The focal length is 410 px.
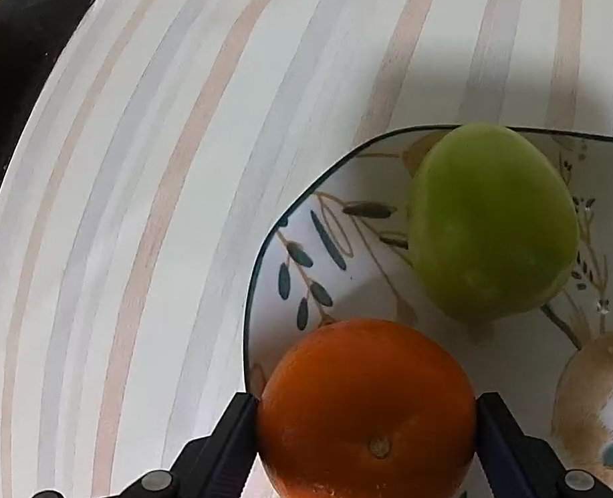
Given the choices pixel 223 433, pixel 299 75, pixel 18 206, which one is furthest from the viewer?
pixel 18 206

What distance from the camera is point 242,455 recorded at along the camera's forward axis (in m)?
0.093

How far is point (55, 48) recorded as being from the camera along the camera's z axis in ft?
0.733

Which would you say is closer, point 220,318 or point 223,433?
point 223,433

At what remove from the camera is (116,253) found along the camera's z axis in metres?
0.181

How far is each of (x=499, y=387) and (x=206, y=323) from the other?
0.118 m

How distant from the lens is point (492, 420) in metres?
0.085

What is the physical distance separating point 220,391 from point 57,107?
196 mm

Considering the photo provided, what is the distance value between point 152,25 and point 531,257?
230mm

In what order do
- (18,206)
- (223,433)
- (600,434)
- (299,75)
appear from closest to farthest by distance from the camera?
(223,433) < (600,434) < (299,75) < (18,206)

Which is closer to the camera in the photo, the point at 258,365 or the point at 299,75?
the point at 258,365

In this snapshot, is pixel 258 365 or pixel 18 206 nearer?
pixel 258 365

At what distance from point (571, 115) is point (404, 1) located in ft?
0.321

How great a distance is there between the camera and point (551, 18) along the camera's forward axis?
15.9 cm

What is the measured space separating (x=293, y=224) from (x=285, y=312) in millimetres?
29

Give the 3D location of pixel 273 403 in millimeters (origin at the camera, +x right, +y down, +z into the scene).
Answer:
(-9, 39, 99)

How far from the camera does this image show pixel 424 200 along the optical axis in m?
0.107

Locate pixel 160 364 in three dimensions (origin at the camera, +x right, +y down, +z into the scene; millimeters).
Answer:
(-65, 49, 167)

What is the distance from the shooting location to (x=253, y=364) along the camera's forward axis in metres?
0.130

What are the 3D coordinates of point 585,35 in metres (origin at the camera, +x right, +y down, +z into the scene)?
(0.135, -0.115, 0.154)

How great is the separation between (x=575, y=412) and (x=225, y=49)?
0.227 meters

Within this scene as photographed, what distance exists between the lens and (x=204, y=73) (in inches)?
7.41

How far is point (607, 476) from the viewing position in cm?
11.1
